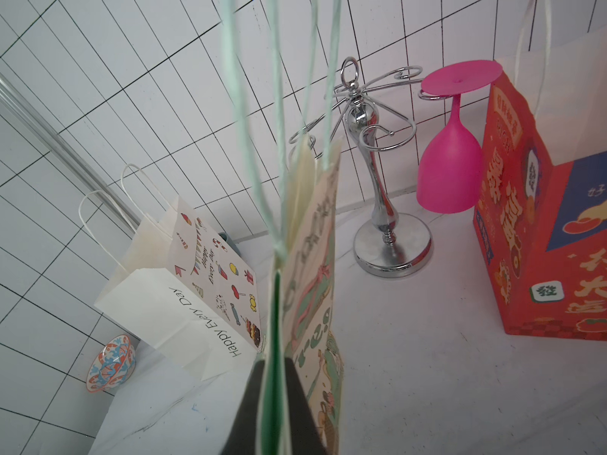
Input: What's the depth to point (400, 38)? Answer in centimetres.
Output: It's 46.4 cm away.
Input: Would point (177, 401) be farther from the viewpoint than point (129, 311)?
Output: Yes.
Input: What distance separates point (14, 421) from point (77, 184)? Answer in centimetres.
Output: Best guess: 49.3 cm.
Input: Straight-line distance, point (129, 311) to point (177, 401)? Answer in centimetres.
Output: Around 20.1 cm.
Input: Looking at this photo, what's the depth of point (14, 421)? Answer in centimetres.
Output: Maybe 42.4 cm.
Input: So how far away from us is point (176, 123) in this picture? Answer in centimetres.
Output: Somewhere near 56.6 cm.
Input: What depth does the camera see point (77, 184) at? Answer in centimetres.
Output: 60.5 cm from the camera.
